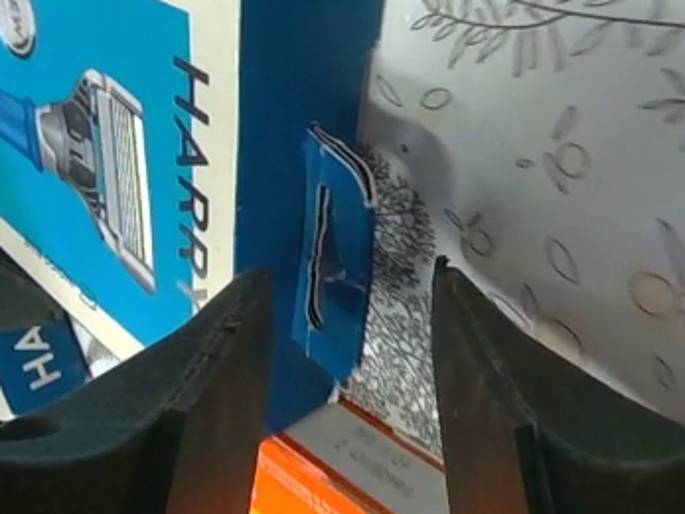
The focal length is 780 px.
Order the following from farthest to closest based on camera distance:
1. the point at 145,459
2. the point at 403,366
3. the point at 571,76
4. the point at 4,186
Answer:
the point at 4,186
the point at 403,366
the point at 571,76
the point at 145,459

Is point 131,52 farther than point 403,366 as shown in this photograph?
No

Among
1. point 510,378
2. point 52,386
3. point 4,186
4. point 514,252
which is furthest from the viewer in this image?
point 52,386

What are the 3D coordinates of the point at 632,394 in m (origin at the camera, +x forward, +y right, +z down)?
(0.141, 0.052, 0.025)

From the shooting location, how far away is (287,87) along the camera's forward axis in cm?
14.2

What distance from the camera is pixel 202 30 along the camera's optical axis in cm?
13.6

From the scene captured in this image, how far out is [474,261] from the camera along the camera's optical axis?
6.15 inches

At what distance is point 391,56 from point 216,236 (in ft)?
0.164

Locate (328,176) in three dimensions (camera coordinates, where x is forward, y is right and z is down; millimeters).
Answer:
(148, -3, -15)

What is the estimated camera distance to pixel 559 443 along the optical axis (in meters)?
0.069

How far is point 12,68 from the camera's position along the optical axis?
198 mm

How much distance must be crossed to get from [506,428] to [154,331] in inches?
5.01

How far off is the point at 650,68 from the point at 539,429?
0.067 m

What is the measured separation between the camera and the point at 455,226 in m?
0.157

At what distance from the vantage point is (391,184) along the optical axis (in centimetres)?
16.5

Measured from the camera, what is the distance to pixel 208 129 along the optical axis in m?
0.145

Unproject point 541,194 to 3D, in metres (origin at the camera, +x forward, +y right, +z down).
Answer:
(0.139, 0.036, -0.011)

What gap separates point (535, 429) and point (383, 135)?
0.317 ft

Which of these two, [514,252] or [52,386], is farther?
[52,386]

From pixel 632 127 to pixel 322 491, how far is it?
108 mm

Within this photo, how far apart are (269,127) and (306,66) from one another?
0.044ft

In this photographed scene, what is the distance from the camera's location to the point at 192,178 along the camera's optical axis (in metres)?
0.155

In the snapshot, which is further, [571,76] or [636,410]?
[571,76]
